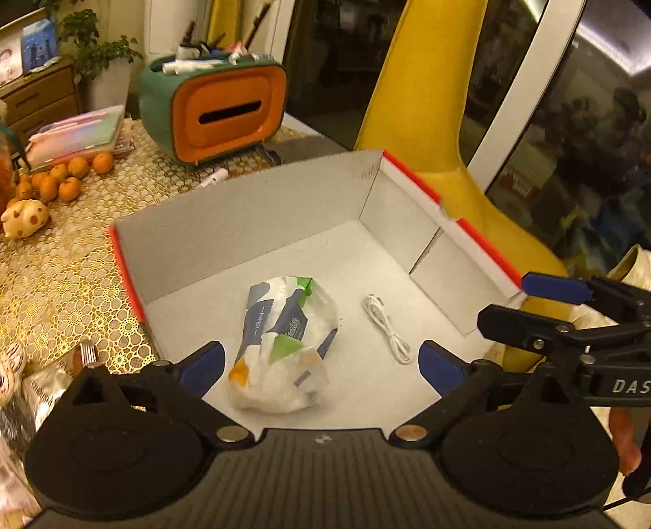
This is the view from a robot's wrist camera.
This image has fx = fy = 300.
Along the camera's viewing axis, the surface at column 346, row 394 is 255 millimetres out.
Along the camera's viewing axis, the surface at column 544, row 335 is 117 millimetres out.
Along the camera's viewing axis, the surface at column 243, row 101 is 367 millimetres out.
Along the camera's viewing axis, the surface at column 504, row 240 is 543 millimetres out.
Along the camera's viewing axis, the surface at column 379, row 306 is 297 millimetres out.
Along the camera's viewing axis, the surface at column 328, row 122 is 1580 millimetres out.
